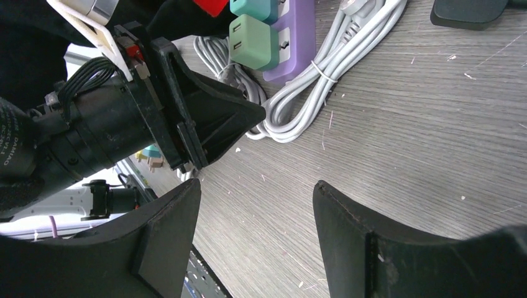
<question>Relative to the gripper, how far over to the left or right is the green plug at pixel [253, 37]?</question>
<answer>left: 0.1 inches</answer>
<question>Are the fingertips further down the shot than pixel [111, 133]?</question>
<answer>yes</answer>
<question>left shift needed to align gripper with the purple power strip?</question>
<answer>no</answer>
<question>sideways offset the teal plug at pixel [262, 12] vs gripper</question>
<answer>right: 0.2 inches</answer>
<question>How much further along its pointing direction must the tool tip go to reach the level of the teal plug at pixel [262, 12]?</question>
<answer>about 7.5 inches</answer>
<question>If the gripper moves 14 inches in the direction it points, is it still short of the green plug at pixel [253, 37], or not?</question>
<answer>no</answer>
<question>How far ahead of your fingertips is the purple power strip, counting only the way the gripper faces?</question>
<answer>about 7.3 inches</answer>
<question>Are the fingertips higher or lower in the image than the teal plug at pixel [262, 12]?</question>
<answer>lower</answer>
